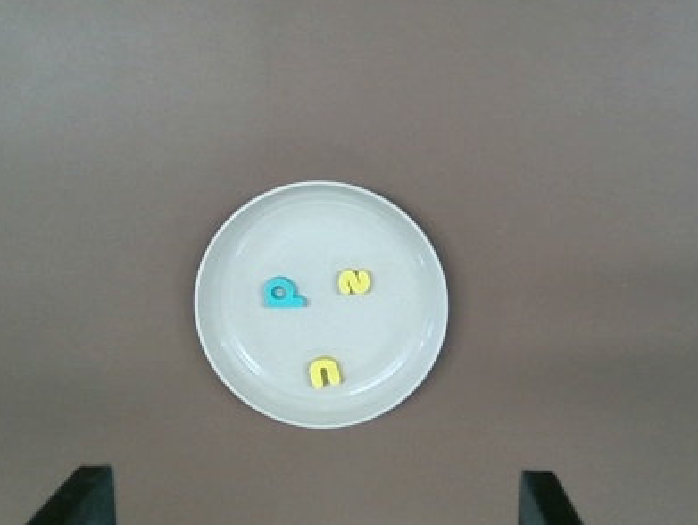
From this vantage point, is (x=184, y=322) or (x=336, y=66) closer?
(x=336, y=66)

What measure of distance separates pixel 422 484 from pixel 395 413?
68 millimetres

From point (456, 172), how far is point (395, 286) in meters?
0.10

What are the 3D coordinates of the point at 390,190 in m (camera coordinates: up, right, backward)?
(0.058, 0.033, -0.546)

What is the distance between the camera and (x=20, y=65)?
1.785 feet

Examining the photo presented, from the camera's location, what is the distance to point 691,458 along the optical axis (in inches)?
22.54

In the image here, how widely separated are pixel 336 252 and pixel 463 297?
0.356 ft

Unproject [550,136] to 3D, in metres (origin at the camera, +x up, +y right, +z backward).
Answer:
(0.098, 0.157, -0.531)

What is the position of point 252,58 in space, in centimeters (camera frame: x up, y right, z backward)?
(15.9, -7.5, -53.3)

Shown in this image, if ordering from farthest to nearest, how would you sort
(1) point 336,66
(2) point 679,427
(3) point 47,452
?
(3) point 47,452, (2) point 679,427, (1) point 336,66

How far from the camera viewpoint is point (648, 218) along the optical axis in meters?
0.54

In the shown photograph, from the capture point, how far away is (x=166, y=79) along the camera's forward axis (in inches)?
21.24

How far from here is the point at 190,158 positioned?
550 millimetres

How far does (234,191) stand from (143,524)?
0.30 m

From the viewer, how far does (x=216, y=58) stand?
534 mm

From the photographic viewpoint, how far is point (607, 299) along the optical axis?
0.55m

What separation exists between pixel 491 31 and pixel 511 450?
1.120 feet

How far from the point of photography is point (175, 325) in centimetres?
57.7

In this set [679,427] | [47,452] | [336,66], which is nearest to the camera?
[336,66]

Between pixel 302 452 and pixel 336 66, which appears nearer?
pixel 336 66

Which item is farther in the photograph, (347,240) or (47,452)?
(47,452)

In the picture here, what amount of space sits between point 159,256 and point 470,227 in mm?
252

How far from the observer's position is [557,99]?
525 mm
